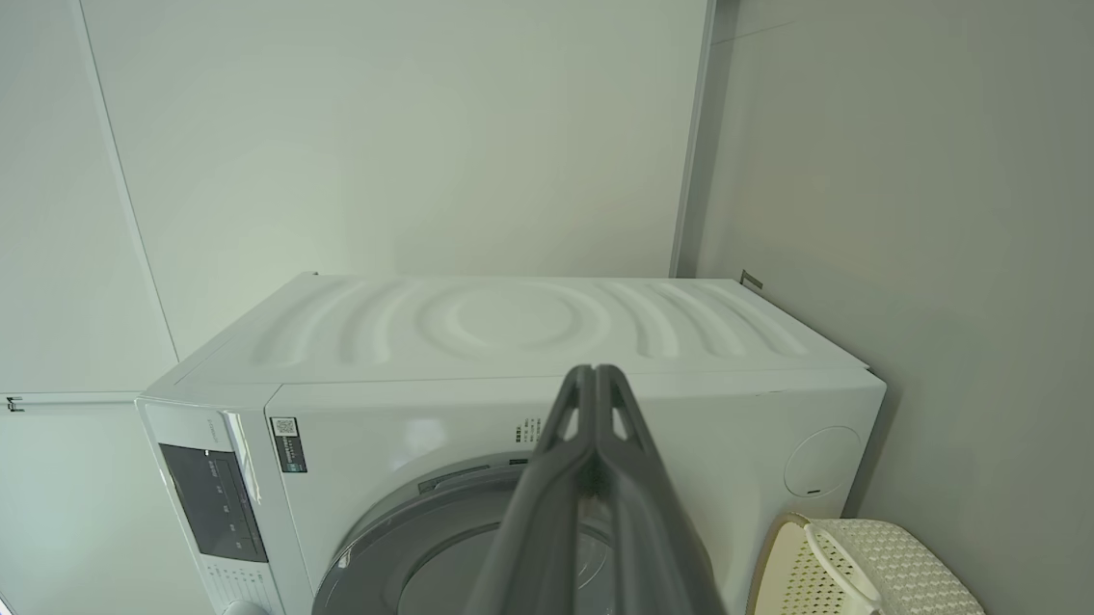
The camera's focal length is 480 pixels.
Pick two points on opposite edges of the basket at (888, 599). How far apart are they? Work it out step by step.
Actual span: about 22.8 cm
Edge pixels: (749, 599), (974, 599)
Apparent span = 974 - 749 = 225 px
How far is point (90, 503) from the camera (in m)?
1.058
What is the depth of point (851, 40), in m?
0.603
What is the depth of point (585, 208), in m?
0.990
